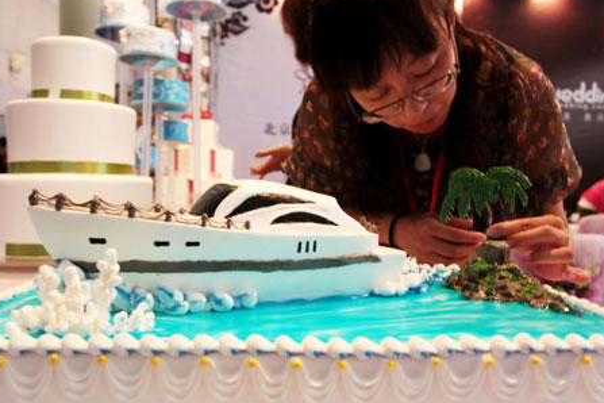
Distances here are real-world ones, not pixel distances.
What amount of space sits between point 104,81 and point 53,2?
2.65 meters

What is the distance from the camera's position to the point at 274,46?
19.7 feet

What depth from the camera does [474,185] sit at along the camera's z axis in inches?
42.5

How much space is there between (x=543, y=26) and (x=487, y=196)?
6222mm

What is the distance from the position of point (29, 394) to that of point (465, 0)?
254 inches

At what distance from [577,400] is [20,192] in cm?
201

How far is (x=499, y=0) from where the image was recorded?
6.19 metres

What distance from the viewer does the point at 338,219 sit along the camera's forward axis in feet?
3.76

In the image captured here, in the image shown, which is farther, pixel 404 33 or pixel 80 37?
pixel 80 37

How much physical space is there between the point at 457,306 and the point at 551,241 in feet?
1.34

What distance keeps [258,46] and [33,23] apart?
2485 millimetres

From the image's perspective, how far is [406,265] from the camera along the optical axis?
1294 mm

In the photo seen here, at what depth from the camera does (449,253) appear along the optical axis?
1.38 m

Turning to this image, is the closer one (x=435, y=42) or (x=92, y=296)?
(x=92, y=296)

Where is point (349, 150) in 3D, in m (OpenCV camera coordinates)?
(0.16, -0.17, 1.66)

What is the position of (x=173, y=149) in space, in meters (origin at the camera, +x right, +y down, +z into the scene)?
(-0.93, -0.37, 3.58)

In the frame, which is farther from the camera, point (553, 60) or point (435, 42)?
point (553, 60)

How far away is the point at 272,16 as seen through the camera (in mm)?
5999

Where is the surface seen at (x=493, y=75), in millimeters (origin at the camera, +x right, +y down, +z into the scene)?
(562, -369, 1475)

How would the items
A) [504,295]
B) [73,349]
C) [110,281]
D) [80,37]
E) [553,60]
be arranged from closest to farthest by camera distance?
[73,349] < [110,281] < [504,295] < [80,37] < [553,60]

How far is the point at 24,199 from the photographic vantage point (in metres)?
1.98

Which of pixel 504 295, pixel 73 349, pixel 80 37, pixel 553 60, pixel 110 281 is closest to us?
pixel 73 349

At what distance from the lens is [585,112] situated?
20.5 feet
